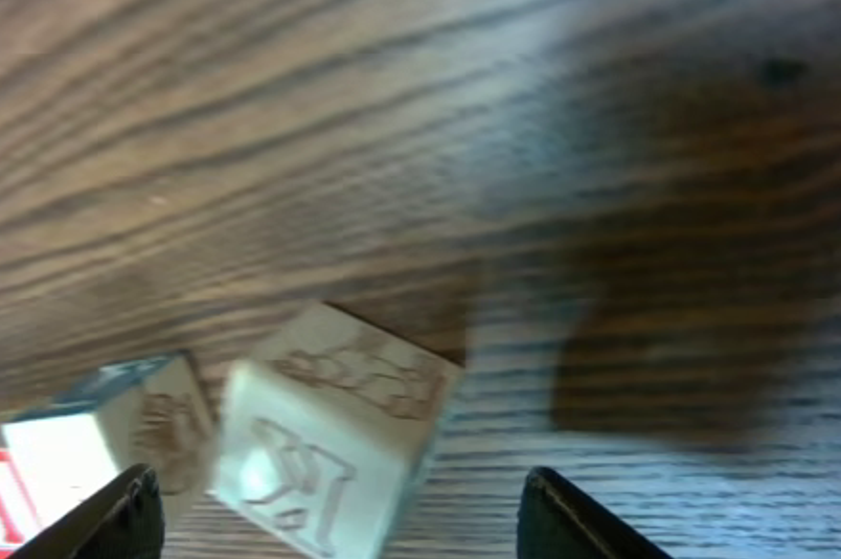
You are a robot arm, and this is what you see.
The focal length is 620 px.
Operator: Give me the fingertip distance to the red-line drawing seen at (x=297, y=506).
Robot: 0.007 m
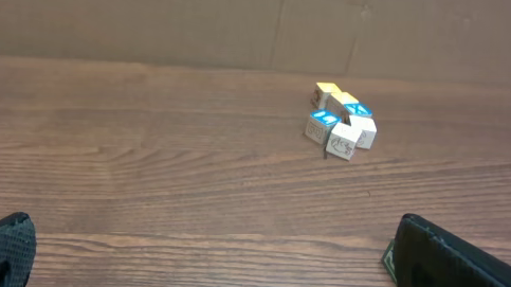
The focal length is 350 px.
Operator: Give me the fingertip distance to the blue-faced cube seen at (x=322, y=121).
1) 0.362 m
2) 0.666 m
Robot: 1)
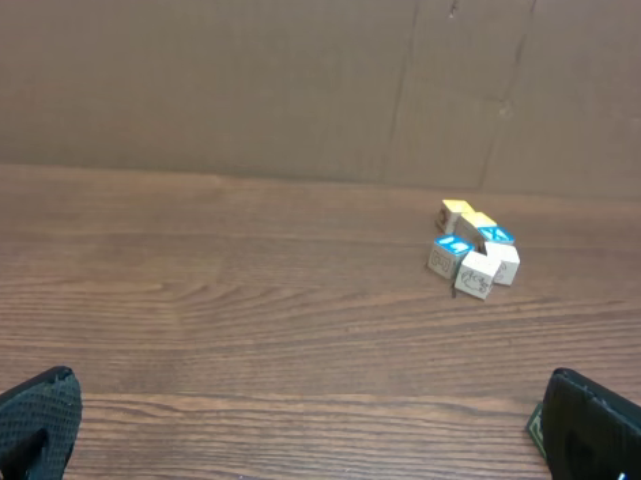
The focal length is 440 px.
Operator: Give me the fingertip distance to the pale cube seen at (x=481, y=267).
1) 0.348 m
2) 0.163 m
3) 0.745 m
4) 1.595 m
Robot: 1)
